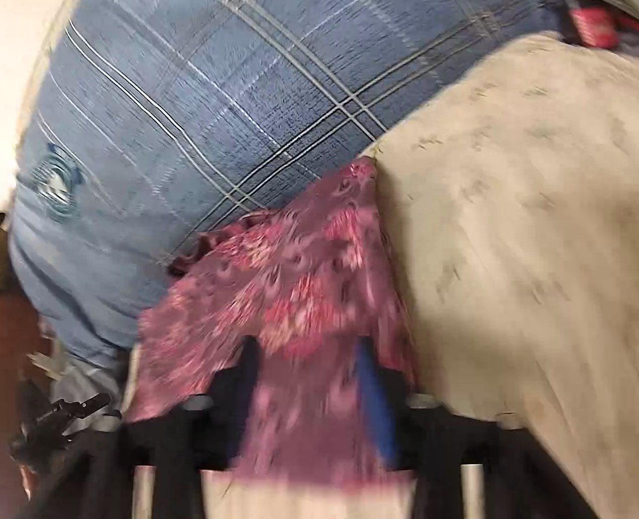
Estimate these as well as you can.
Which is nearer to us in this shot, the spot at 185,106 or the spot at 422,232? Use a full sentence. Of the spot at 185,106 and the spot at 422,232, the camera is closer to the spot at 422,232.
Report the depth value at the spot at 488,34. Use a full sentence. In camera coordinates, the spot at 488,34 has a depth of 19.3 centimetres.
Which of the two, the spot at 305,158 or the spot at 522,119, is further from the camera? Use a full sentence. Of the pair the spot at 305,158 and the spot at 522,119, the one farther out is the spot at 305,158.
